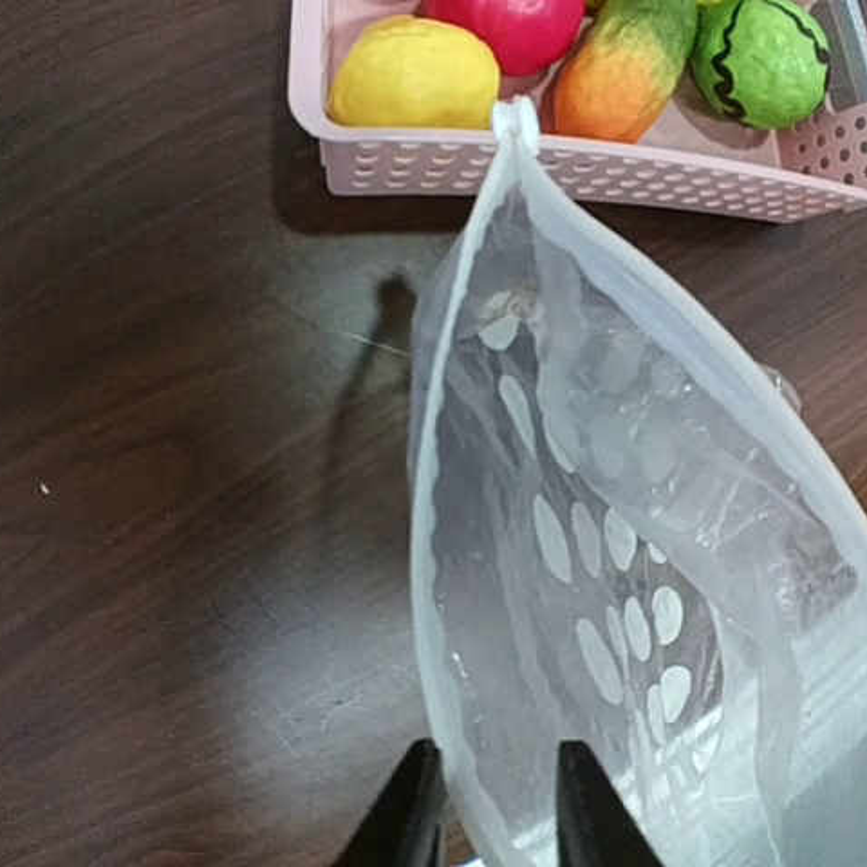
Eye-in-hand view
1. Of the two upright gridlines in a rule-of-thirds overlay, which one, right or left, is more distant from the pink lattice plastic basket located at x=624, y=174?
Left.
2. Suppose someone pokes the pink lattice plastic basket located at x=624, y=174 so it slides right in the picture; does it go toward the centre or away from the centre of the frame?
Away from the centre.
